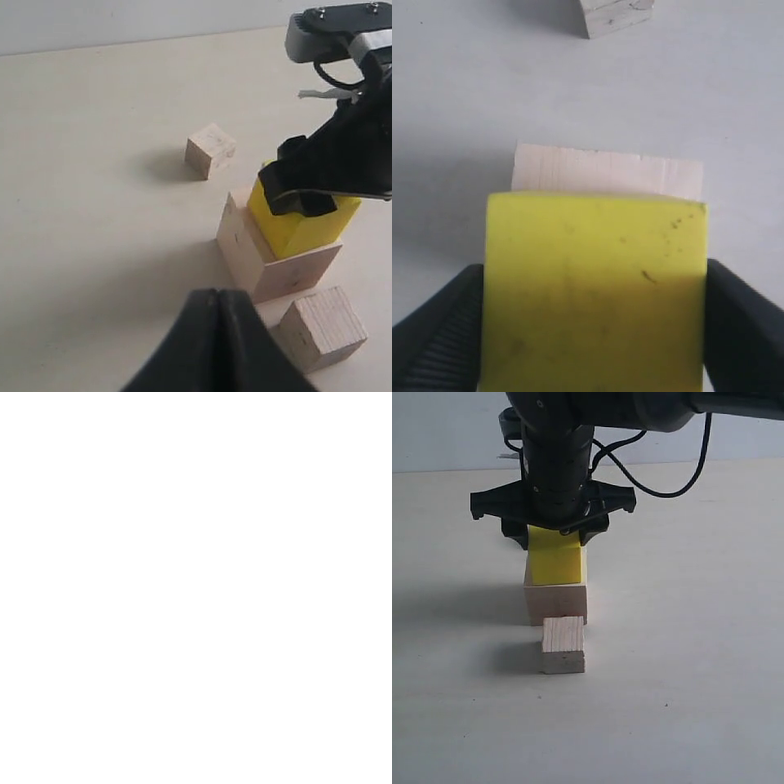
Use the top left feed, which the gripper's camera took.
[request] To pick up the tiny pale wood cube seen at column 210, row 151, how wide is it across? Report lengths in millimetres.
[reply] Around 53 millimetres, I'd say.
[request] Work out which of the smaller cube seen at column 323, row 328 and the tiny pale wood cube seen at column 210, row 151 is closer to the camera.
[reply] The smaller cube is the nearer one.
